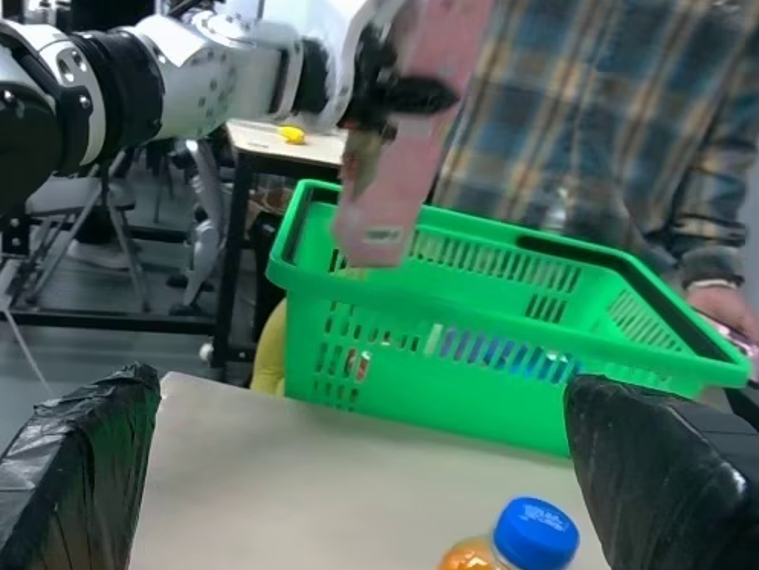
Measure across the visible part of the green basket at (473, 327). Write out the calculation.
True size ≈ 37.8 cm
Edge pixels: (271, 282), (737, 387)
Apparent size = √((737 − 271)² + (387 − 282)²) = 478 px
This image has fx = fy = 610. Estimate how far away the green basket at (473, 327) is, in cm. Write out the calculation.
Distance = focal length × true size / apparent size = 610 × 37.8 / 478 = 48.2 cm
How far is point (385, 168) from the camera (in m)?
0.419
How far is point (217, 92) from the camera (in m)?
0.342
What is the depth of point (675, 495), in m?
0.071
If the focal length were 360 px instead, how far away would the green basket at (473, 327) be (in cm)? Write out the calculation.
Distance = focal length × true size / apparent size = 360 × 37.8 / 478 = 28.5 cm
